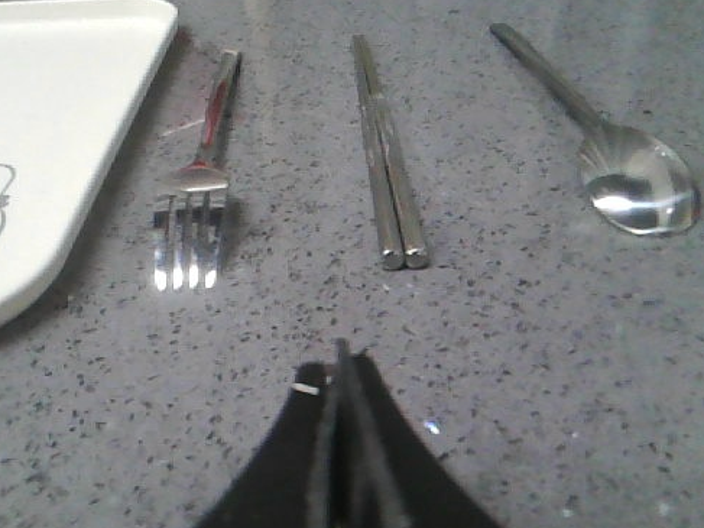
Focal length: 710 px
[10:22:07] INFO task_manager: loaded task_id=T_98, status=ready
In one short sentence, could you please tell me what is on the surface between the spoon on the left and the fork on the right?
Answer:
The fork is actually on the left and the spoon on the right, with a pair of chopsticks between them.
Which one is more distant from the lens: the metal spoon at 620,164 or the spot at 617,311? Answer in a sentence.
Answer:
Between the spot at 617,311 and the metal spoon at 620,164, the one that lies farther from the camera is the metal spoon at 620,164.
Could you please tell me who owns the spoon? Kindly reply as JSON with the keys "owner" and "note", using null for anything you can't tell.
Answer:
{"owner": null, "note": "The photo doesn't show who owns the spoon."}
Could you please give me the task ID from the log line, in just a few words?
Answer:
The task ID is T_98.
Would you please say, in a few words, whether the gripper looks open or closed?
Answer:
It looks closed.
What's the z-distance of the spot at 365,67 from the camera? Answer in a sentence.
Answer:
The camera is separated from the spot at 365,67 by 33.3 centimetres.
